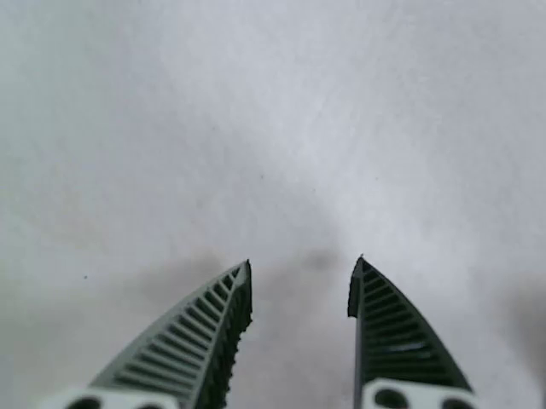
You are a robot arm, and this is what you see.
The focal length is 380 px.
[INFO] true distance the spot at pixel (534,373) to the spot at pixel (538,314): 2.4 centimetres
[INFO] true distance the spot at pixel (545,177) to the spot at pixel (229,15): 13.5 centimetres
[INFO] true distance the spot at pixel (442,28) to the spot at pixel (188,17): 9.6 centimetres
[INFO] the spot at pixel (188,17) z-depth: 14.0 centimetres
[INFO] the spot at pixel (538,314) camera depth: 15.0 centimetres
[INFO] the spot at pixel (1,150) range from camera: 13.3 centimetres
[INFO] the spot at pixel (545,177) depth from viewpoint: 15.0 centimetres
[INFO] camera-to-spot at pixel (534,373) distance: 15.1 centimetres
